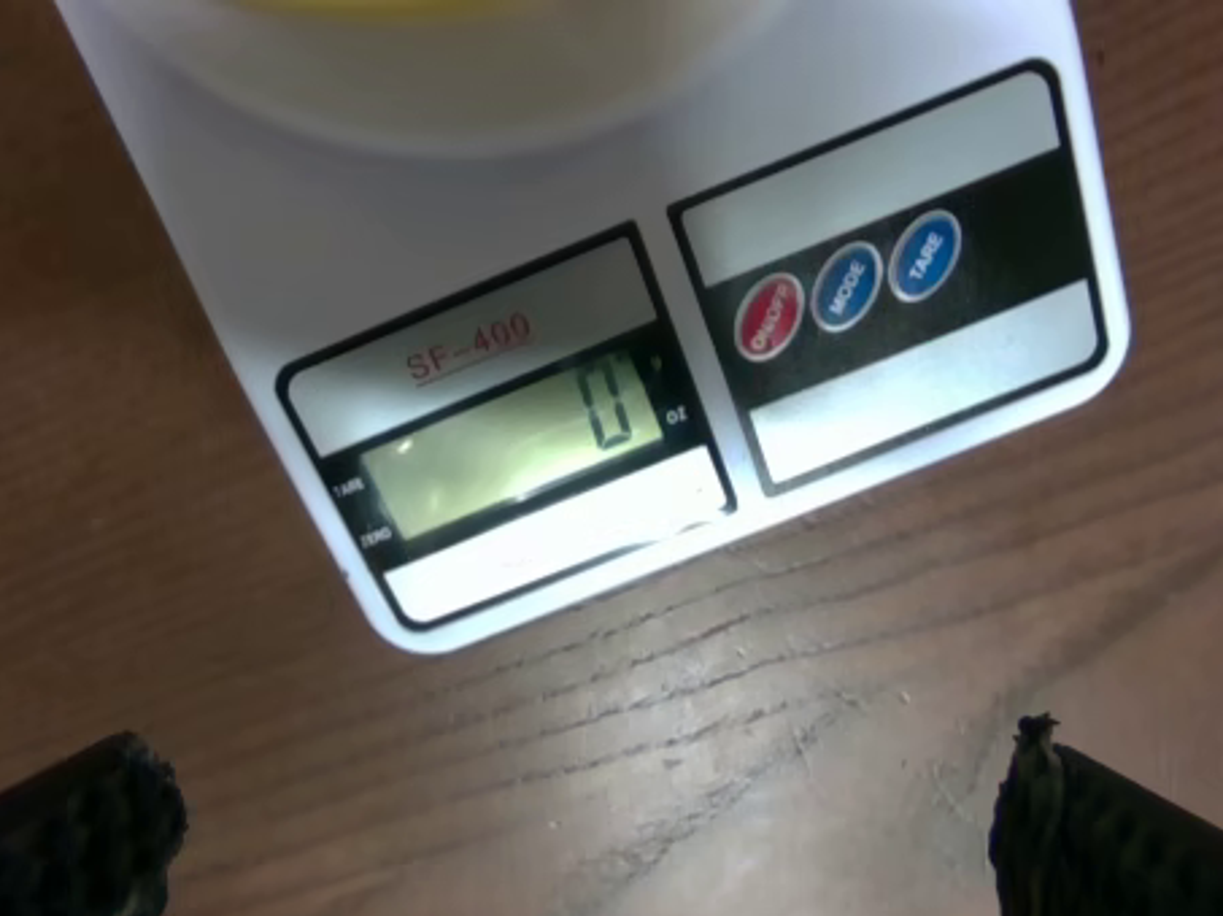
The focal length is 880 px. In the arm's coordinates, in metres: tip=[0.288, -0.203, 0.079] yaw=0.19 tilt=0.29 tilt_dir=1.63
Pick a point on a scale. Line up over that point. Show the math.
Scale: at (606, 333)
Where the gripper would land: (571, 597)
Offset right in the image ≈ 0.006 m
Offset up in the image ≈ 0.050 m
Image right, in the arm's axes = (cos(yaw), sin(yaw)) = (cos(0.19), sin(0.19)) = (0.982, 0.189)
Image up, in the arm's axes = (-sin(yaw), cos(yaw)) = (-0.189, 0.982)
Move = offset right · image right + offset up · image up = 0.006 · (0.982, 0.189) + 0.050 · (-0.189, 0.982) = (-0.004, 0.050) m
Goal = tip + move = (0.288, -0.203) + (-0.004, 0.050) = (0.284, -0.153) m
Length of the move = √((-0.004)² + 0.050²) = 0.050 m
Already lined up (within 0.02 m)? 0.050 ≥ 0.02, so no
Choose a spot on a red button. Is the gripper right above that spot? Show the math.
Red button: at (768, 314)
Where the gripper would land: (571, 597)
Offset right in the image ≈ 0.034 m
Offset up in the image ≈ 0.054 m
Image right, in the arm's axes = (cos(yaw), sin(yaw)) = (cos(0.19), sin(0.19)) = (0.982, 0.189)
Image up, in the arm's axes = (-sin(yaw), cos(yaw)) = (-0.189, 0.982)
Move = offset right · image right + offset up · image up = 0.034 · (0.982, 0.189) + 0.054 · (-0.189, 0.982) = (0.023, 0.059) m
Goal = tip + move = (0.288, -0.203) + (0.023, 0.059) = (0.311, -0.144) m
Length of the move = √(0.023² + 0.059²) = 0.063 m
Lined up (within 0.02 m)? 0.063 ≥ 0.02, so no
